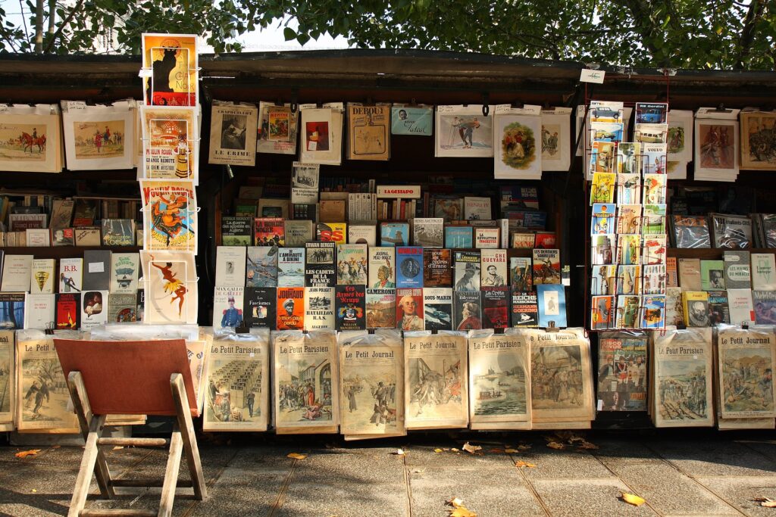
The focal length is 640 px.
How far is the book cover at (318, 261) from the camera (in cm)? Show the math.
Edge pixels: (320, 241), (320, 287)
Real size ~ 32.2 cm
Size in the image = 287 - 241 = 46 px
Depth = focal length * real size / size in the image = 640 * 32.2 / 46 = 448.0 cm
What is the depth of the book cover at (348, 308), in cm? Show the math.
Edge pixels: (350, 285), (350, 330)
Real size ~ 31.3 cm
Size in the image = 330 - 285 = 45 px
Depth = focal length * real size / size in the image = 640 * 31.3 / 45 = 445.2 cm
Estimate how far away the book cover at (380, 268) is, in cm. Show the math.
Edge pixels: (381, 246), (381, 289)
Real size ~ 30.3 cm
Size in the image = 289 - 246 = 43 px
Depth = focal length * real size / size in the image = 640 * 30.3 / 43 = 451.0 cm
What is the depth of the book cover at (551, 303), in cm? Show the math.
Edge pixels: (550, 284), (552, 326)
Real size ~ 30.0 cm
Size in the image = sqrt((552 - 550)**2 + (326 - 284)**2) = 42 px
Depth = focal length * real size / size in the image = 640 * 30.0 / 42 = 457.1 cm
